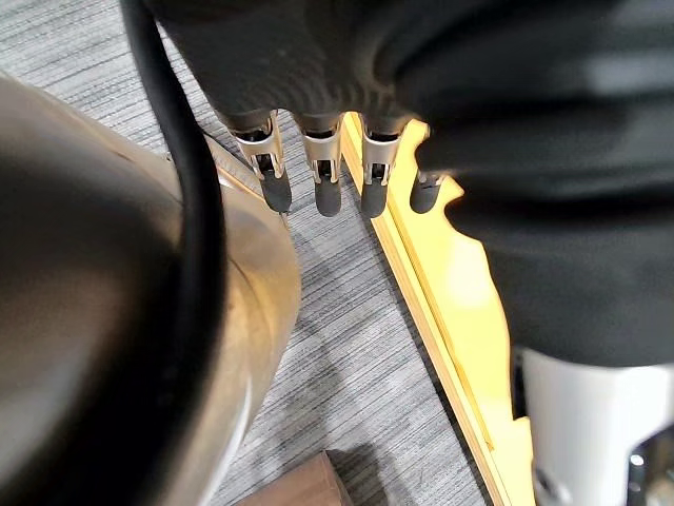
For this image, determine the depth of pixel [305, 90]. 7.7 centimeters
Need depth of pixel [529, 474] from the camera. 51.7 centimeters
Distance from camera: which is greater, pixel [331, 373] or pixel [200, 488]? Pixel [331, 373]
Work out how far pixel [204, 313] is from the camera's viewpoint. 8.3 centimeters
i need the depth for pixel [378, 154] 13.0 centimeters
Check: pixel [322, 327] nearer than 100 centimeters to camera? Yes
